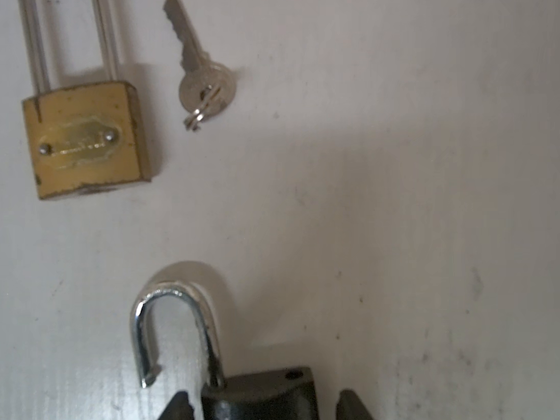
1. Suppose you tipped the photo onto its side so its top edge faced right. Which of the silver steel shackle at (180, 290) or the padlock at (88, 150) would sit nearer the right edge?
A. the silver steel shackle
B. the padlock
B. the padlock
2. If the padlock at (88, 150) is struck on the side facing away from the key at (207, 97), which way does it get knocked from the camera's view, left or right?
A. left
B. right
B. right
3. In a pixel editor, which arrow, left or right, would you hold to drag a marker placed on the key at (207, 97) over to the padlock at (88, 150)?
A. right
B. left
B. left
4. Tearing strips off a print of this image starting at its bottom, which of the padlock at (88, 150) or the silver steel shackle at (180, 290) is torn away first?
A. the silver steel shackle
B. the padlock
A. the silver steel shackle
